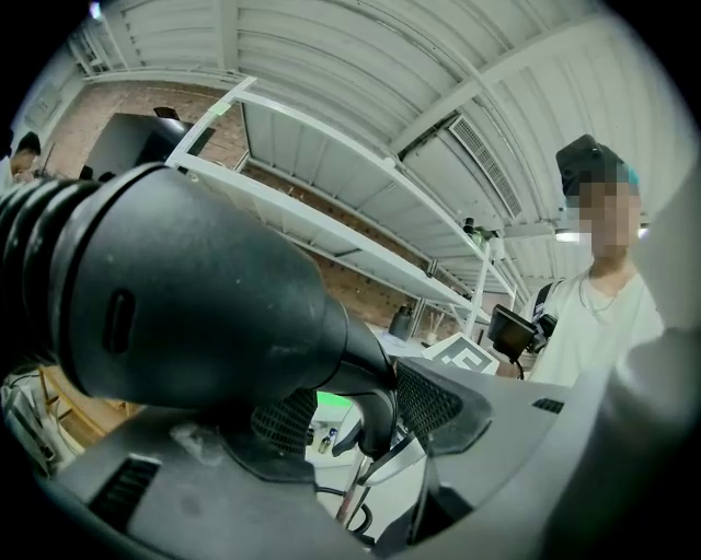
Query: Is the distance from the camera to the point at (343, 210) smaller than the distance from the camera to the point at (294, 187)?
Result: no
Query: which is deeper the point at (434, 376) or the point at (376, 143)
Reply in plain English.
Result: Of the point at (434, 376) and the point at (376, 143), the camera is farther from the point at (376, 143).
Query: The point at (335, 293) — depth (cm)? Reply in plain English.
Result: From where the picture was taken, the point at (335, 293) is about 134 centimetres away.
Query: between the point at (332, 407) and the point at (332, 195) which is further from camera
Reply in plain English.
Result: In terms of distance to the camera, between the point at (332, 407) and the point at (332, 195) the larger belongs to the point at (332, 195).
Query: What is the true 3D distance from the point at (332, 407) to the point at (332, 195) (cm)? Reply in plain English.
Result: A string stretched from the point at (332, 407) to the point at (332, 195) would measure 141 centimetres.
